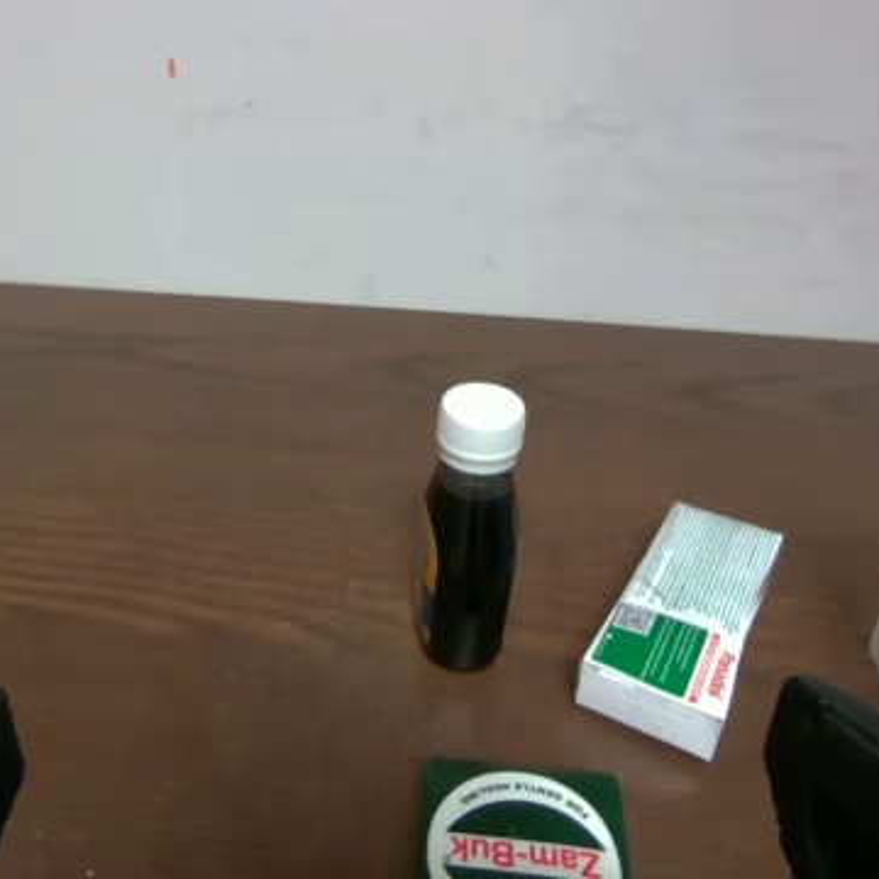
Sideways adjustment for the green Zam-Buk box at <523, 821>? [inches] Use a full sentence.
Lining my fingers up with the green Zam-Buk box at <523, 821> takes a sideways move of 1.8 in right.

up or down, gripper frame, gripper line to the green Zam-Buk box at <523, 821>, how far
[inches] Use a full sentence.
In the gripper's frame, the green Zam-Buk box at <523, 821> sits relative to its pointing line, up or down, at 5.2 in down.

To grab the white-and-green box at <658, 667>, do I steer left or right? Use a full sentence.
From the hand's current position, the white-and-green box at <658, 667> is to the right.

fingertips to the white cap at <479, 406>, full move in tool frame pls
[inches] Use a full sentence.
In gripper coordinates, the offset from the fingertips to the white cap at <479, 406> is 1.4 in right, 1.4 in down and 6.9 in forward.

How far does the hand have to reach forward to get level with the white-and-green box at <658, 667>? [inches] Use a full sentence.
Looking down the gripper's axis, the fingertips are behind the white-and-green box at <658, 667> by 5.9 in.

